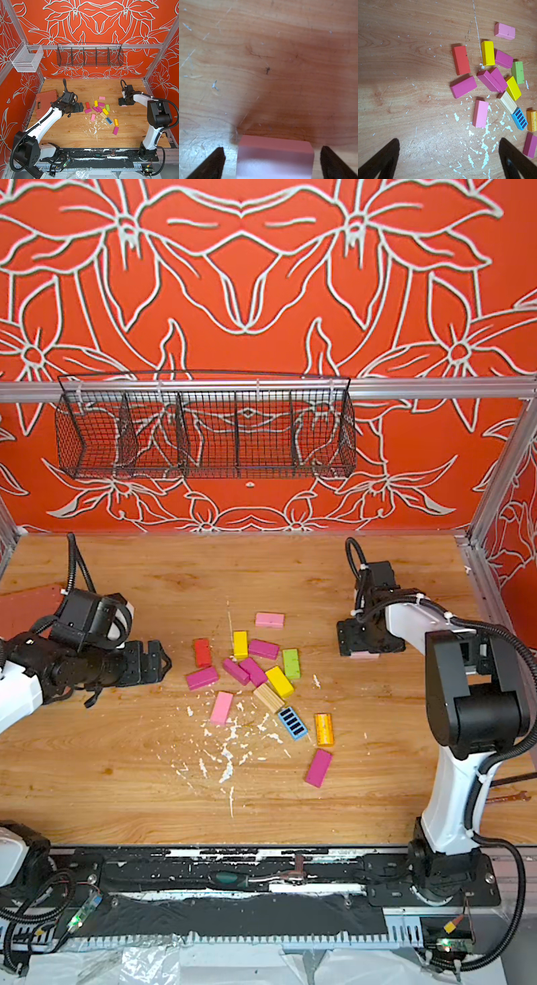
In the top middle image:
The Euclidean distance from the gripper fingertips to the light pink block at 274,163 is 1.0 centimeters.
